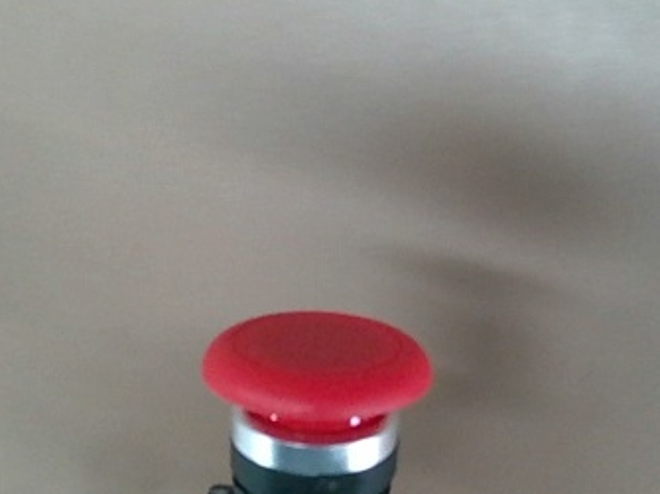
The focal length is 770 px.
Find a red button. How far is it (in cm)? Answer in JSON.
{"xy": [314, 376], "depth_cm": 13.1}
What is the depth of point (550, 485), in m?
0.282
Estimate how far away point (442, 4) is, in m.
0.237
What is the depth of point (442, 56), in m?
0.242
